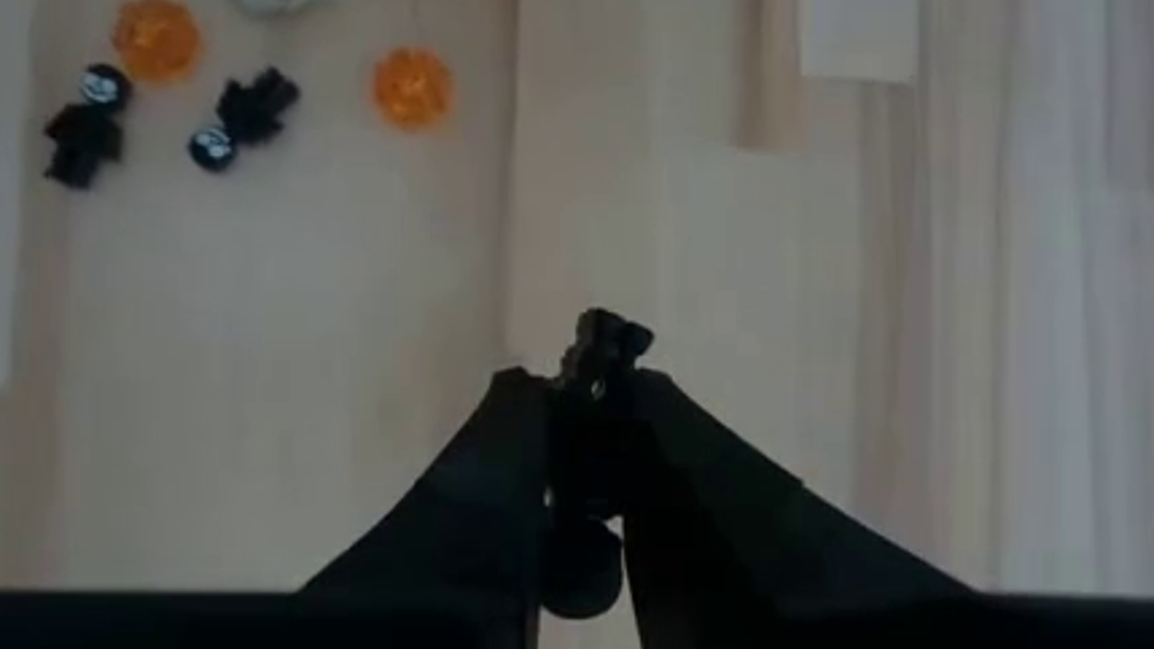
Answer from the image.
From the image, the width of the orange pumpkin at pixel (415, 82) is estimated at 2.2 cm.
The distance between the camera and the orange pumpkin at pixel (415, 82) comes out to 25.1 cm.
